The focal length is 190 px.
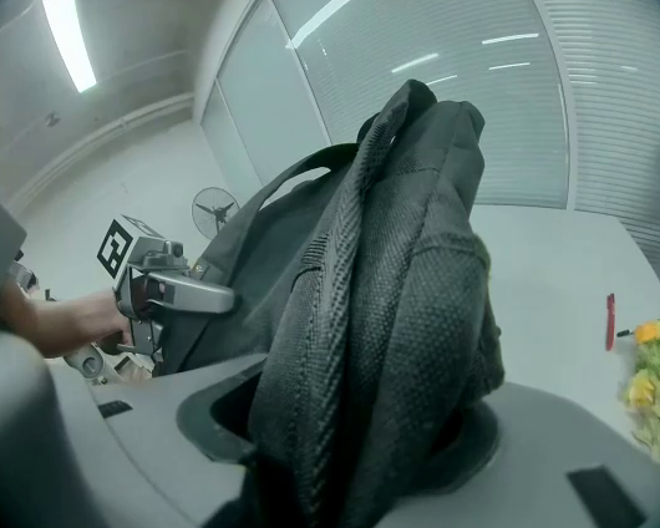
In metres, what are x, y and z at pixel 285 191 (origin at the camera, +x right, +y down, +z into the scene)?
(-0.382, -0.627, 1.539)

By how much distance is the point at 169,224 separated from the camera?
220.8 cm

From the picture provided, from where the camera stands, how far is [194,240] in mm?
2438

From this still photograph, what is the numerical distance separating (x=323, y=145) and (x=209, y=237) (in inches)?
87.34

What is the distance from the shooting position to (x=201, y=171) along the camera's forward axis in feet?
7.461

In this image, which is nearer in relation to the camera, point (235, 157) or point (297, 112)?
point (297, 112)

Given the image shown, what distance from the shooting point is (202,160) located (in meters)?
2.239

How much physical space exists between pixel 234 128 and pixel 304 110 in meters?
1.097

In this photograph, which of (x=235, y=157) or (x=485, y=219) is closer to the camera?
(x=485, y=219)

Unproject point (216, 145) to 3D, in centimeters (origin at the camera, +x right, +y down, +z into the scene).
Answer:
(-151.0, -156.8, 202.7)

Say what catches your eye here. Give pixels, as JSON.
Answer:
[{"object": "backpack", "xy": [394, 297]}]

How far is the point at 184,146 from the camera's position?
2.066 meters

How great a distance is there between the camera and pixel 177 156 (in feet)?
6.726

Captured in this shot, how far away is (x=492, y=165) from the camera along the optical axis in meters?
0.523

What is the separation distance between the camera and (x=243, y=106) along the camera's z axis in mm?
1253

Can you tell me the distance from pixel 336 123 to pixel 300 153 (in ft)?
1.251

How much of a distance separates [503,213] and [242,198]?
2.685 m
